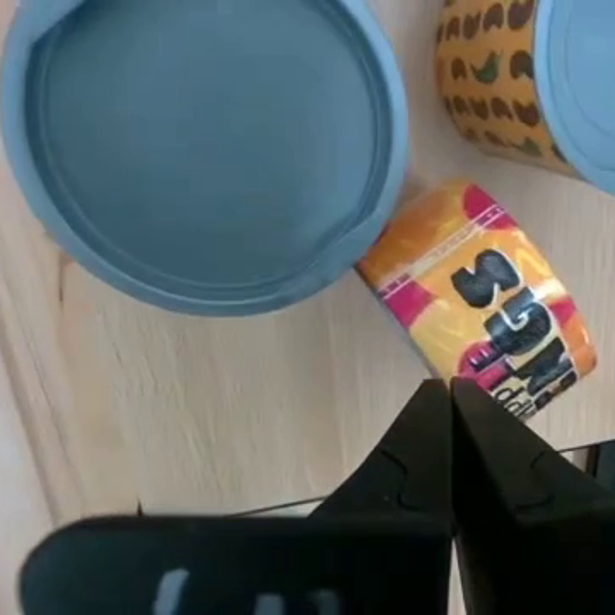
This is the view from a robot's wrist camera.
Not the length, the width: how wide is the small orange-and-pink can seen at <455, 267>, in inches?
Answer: 1.3 inches.
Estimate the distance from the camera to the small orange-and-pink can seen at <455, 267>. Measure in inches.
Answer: 4.5 inches.
